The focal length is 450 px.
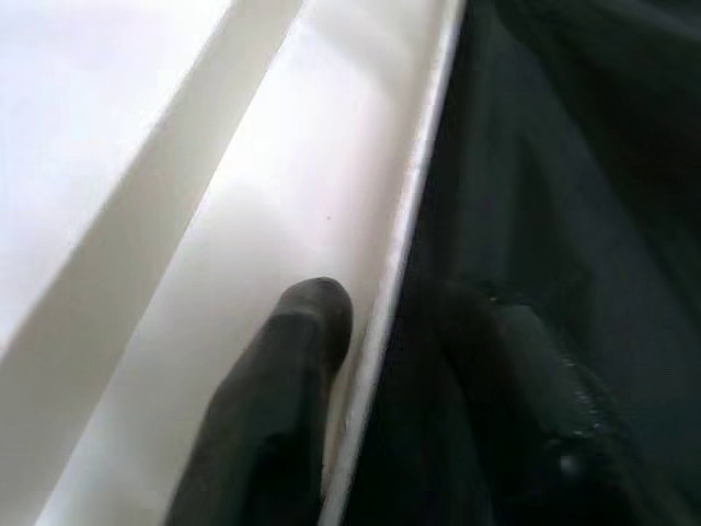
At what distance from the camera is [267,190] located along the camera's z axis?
137 mm

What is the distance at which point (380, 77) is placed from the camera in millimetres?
165

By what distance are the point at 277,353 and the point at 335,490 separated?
0.085 feet

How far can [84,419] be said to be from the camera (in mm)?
100

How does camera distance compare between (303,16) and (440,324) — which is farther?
(303,16)

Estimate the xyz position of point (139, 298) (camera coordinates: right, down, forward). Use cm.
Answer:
(-5.5, 0.9, 11.3)

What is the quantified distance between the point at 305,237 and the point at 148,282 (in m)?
0.044

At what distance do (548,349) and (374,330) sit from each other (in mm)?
42

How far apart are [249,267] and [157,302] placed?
0.084ft

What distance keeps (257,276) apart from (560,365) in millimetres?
85

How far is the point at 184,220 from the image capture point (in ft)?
0.417

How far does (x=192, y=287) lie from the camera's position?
0.391ft

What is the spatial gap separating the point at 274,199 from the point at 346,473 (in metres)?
0.086

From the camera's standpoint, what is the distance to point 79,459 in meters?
0.096

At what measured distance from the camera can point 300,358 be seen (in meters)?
0.066

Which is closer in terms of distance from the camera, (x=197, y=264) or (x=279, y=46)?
(x=197, y=264)

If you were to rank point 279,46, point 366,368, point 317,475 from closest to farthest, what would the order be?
point 317,475, point 366,368, point 279,46

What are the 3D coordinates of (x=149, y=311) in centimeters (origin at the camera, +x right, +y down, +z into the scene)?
(-5.3, 1.2, 11.3)

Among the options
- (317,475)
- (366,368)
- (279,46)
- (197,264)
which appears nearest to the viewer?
(317,475)

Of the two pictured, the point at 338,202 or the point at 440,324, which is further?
the point at 338,202

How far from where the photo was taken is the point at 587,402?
60 millimetres

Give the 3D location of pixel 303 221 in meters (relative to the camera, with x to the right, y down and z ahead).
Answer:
(-0.016, -0.012, 0.135)

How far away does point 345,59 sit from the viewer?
16.7cm
